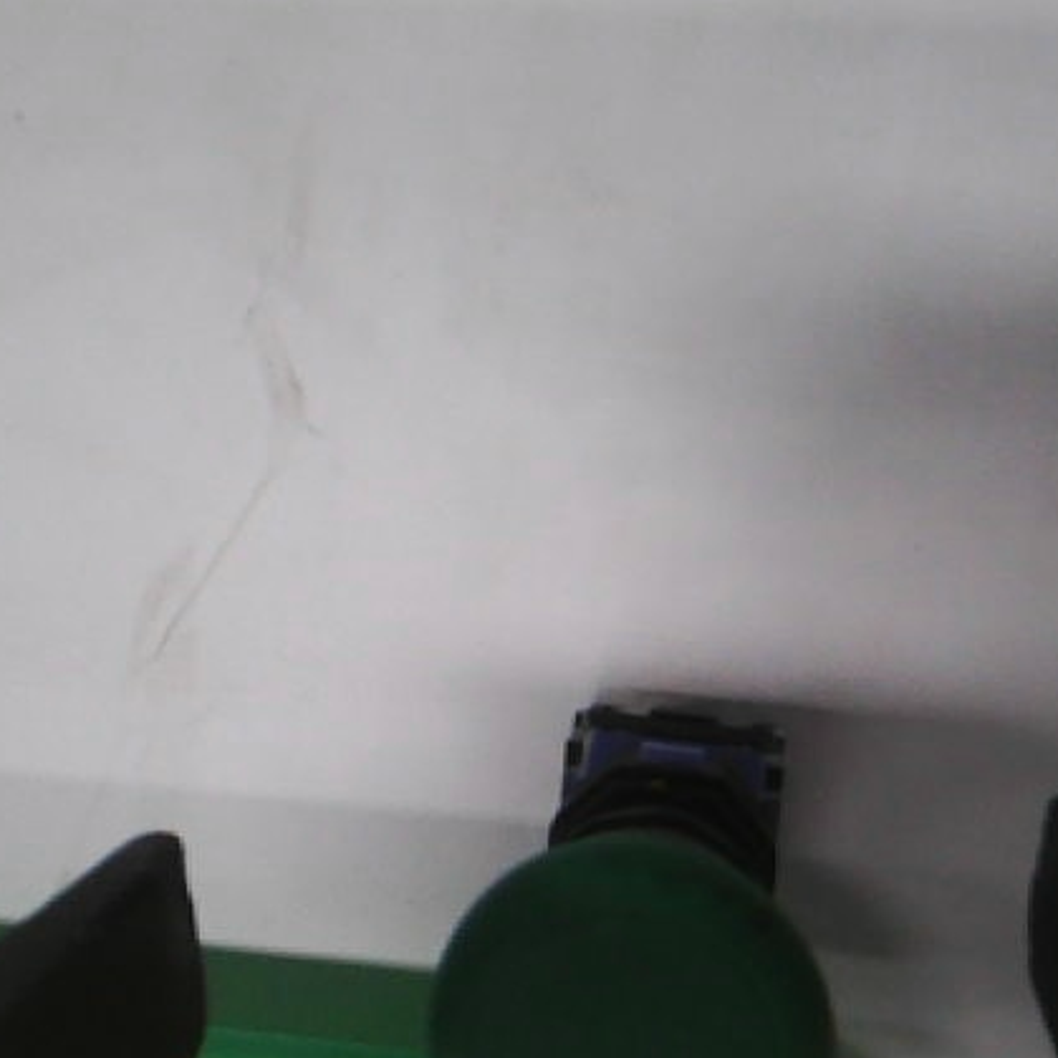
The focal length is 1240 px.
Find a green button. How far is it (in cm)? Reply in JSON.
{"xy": [637, 1041], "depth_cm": 12.1}
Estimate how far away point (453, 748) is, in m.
0.199
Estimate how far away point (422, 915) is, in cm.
19.9
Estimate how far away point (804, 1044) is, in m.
0.120
